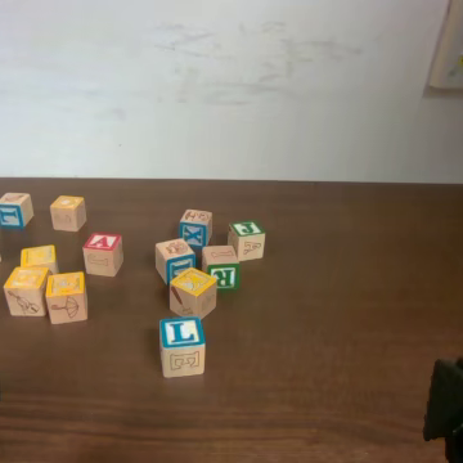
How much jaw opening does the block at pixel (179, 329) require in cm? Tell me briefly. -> 3.1 centimeters wide.
